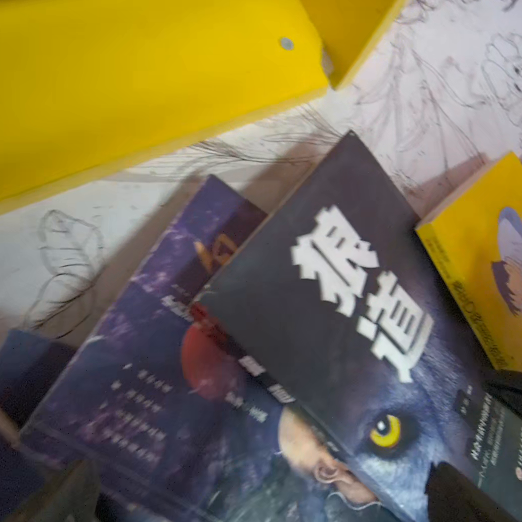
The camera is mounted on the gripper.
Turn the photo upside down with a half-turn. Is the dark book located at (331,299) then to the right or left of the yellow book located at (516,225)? right
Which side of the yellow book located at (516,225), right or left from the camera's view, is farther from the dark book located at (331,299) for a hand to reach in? right
